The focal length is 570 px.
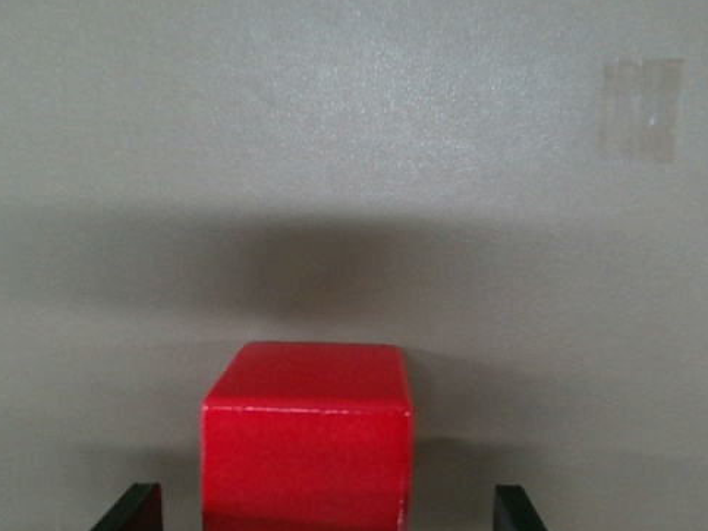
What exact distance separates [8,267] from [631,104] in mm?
192

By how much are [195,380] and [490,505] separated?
0.338 ft

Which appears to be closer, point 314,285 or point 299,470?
point 299,470

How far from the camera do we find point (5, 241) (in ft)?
0.57

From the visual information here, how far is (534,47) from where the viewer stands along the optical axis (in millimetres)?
163

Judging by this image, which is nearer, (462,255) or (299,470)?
(299,470)

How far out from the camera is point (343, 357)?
0.16 m

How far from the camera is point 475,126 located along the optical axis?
0.544 ft

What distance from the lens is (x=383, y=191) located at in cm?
16.9

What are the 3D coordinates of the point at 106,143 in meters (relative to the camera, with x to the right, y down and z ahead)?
(-0.072, -0.036, 0.168)

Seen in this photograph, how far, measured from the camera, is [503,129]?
16.6cm

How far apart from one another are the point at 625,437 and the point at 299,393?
111mm

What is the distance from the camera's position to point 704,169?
166 millimetres

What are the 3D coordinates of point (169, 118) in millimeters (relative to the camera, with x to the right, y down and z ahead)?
(-54, -43, 167)

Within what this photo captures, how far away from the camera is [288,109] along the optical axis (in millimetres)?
166

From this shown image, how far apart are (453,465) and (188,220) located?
113 millimetres

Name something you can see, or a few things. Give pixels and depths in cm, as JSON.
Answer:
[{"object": "block", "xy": [305, 464], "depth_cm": 13.0}]

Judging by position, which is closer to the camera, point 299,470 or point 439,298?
point 299,470
